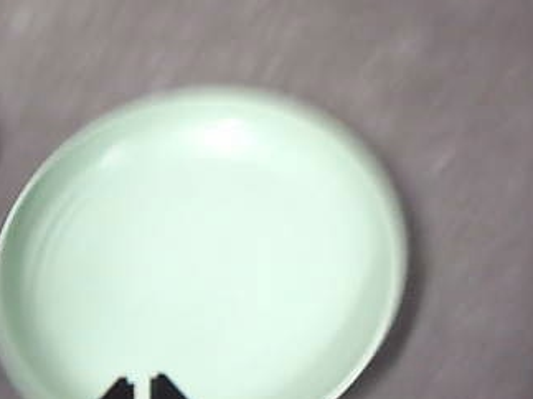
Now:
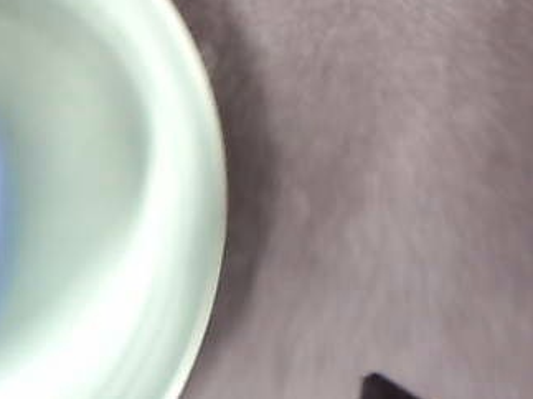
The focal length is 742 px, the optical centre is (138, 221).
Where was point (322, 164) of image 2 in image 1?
[455, 278]
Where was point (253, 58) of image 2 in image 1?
[417, 216]
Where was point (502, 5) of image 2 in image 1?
out of view
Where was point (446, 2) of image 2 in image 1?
out of view
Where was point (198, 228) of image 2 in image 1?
[379, 290]
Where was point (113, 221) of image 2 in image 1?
[320, 288]
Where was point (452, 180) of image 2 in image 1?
out of view
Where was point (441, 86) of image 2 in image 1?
[532, 248]
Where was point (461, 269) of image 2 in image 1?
out of view
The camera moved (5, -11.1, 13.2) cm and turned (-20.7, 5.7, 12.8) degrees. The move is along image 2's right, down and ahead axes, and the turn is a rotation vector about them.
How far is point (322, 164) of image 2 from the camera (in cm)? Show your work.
Same point in image 1: (455, 278)
Lens distortion: small
Without the rotation = (455, 278) rotated by (20.7, -5.7, -12.8) degrees = (360, -58)
Shift in y = -58 - 164 = -222 px
Pixels from centre = -58 - 221 = -279 px
Depth = (focal length · move down - pixels from centre · move ahead) / shift = (742 · (-11.1) - (-279) · 13.2) / (-222) = (-8236.2 - (-3682.8)) / (-222) = -4553.4 / (-222) = 20.5 cm
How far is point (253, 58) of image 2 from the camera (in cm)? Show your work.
Same point in image 1: (417, 216)
Lens distortion: small
Without the rotation = (417, 216) rotated by (20.7, -5.7, -12.8) degrees = (316, -117)
Shift in y = -117 - 58 = -175 px
Pixels from centre = -117 - 221 = -338 px
Depth = (focal length · move down - pixels from centre · move ahead) / shift = (742 · (-11.1) - (-338) · 13.2) / (-175) = (-8236.2 - (-4461.6)) / (-175) = -3774.6 / (-175) = 21.6 cm
